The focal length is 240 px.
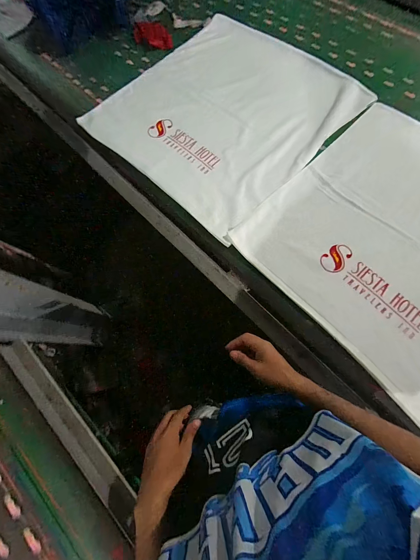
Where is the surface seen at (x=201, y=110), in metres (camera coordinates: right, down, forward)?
(-0.032, -0.609, 0.881)

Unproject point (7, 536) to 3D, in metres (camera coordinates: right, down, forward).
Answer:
(-0.402, 0.510, 0.487)

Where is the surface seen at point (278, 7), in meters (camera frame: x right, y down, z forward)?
(0.312, -1.239, 1.110)

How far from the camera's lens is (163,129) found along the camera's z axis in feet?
2.784

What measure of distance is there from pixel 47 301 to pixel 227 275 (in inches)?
21.84

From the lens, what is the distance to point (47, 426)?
53.8 centimetres

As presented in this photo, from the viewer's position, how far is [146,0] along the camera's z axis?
3.612ft

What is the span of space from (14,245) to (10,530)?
2.064 ft

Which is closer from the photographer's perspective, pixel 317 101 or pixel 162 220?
pixel 162 220

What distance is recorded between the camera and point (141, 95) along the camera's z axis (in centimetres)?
93.7

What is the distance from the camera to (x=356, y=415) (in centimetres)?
41.4

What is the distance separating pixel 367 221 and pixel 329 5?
3.689ft

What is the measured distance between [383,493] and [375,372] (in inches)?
16.54

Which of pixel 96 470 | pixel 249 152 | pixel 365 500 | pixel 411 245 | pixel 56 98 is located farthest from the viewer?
pixel 56 98

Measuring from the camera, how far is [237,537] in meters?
0.238

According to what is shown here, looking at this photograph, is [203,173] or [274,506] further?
[203,173]

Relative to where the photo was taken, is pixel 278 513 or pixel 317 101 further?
pixel 317 101

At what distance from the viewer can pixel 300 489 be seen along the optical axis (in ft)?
0.821

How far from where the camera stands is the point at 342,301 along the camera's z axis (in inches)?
23.79

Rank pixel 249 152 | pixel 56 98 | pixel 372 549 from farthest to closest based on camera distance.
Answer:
pixel 56 98
pixel 249 152
pixel 372 549

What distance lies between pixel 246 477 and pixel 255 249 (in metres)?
0.493

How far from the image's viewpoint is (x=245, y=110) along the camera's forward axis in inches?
33.29

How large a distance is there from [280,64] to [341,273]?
0.831m
